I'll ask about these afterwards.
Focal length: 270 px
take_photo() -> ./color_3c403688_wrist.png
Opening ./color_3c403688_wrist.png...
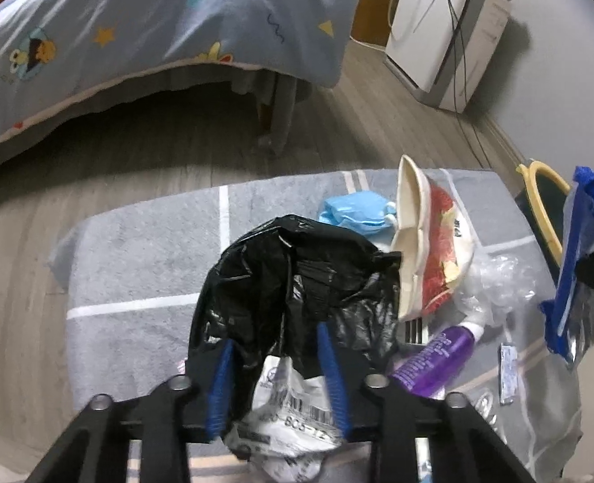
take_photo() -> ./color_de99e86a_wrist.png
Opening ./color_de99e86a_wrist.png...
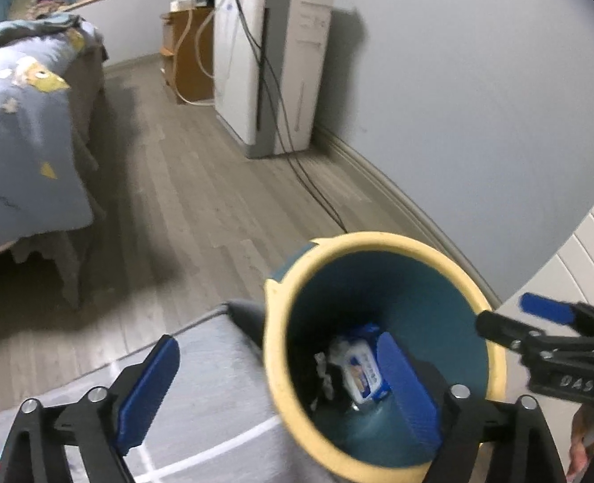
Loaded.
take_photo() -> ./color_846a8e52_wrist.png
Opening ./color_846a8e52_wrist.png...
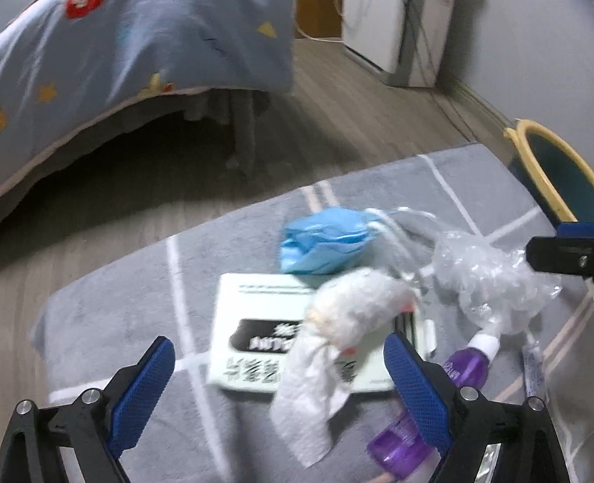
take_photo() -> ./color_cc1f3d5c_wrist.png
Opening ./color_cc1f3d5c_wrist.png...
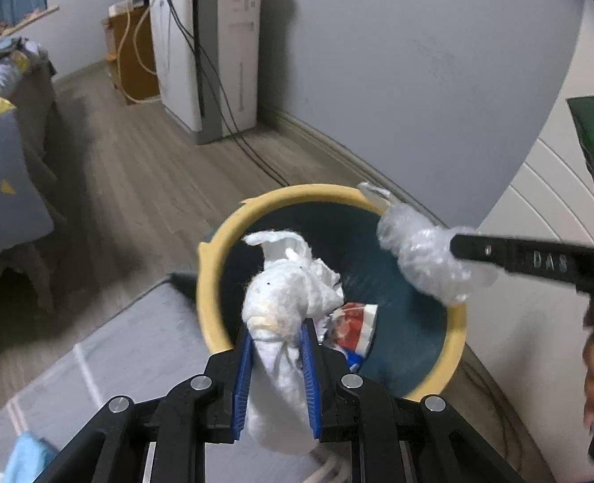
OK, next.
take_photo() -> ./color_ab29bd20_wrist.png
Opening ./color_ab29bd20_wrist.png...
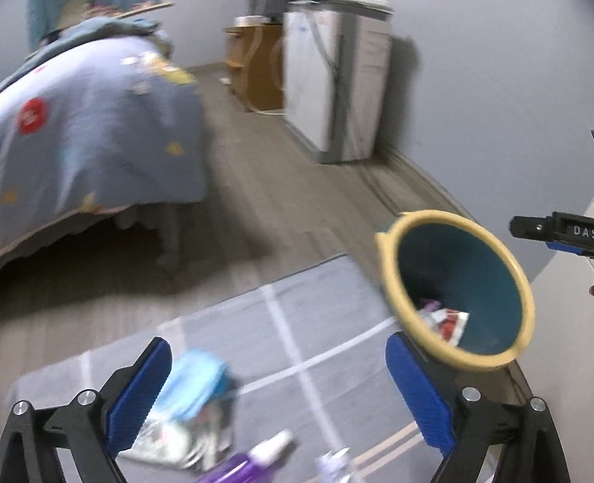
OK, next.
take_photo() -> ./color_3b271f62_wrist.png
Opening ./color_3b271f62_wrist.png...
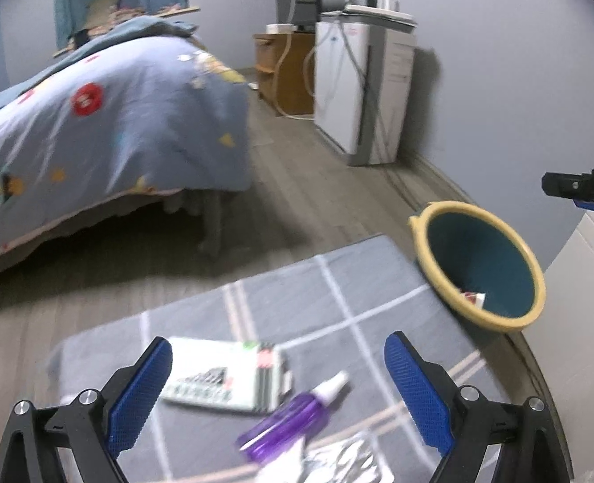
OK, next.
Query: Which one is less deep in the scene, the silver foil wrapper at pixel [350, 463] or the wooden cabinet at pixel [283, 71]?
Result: The silver foil wrapper is closer to the camera.
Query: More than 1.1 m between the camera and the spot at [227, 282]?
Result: No.
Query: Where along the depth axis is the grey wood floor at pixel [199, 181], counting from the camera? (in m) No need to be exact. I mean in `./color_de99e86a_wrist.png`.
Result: The grey wood floor at pixel [199, 181] sits about 0.75 m away.
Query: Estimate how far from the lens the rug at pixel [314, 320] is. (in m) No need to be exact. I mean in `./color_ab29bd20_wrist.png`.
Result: I'd estimate 0.30 m.
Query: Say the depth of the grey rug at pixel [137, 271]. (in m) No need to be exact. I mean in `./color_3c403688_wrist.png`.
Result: Roughly 0.19 m.
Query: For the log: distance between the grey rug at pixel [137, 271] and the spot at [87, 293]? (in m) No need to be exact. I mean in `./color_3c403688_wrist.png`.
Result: 0.05 m
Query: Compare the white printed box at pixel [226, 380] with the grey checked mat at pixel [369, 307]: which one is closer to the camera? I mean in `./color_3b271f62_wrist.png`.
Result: The white printed box is closer.
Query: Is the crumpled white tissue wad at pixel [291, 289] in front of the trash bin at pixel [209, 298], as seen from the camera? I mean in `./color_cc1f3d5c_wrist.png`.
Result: Yes.
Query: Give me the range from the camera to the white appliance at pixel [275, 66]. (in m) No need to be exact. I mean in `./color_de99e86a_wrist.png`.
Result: I'd say 0.65 m.
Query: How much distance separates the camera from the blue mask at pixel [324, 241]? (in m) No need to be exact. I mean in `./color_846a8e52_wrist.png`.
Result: 0.15 m or so.
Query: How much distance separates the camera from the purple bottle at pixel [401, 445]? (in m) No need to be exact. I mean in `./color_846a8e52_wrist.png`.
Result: Estimated at 0.10 m.
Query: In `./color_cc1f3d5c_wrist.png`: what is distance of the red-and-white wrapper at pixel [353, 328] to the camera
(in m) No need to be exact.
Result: Maybe 0.40 m.
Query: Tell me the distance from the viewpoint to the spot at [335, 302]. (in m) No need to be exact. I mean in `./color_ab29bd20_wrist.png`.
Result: 0.32 m or so.
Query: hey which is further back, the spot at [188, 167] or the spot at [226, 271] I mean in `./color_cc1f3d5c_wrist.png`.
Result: The spot at [188, 167] is deeper.
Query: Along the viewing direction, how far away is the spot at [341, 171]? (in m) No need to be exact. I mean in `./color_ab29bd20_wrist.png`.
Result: Looks like 0.97 m.
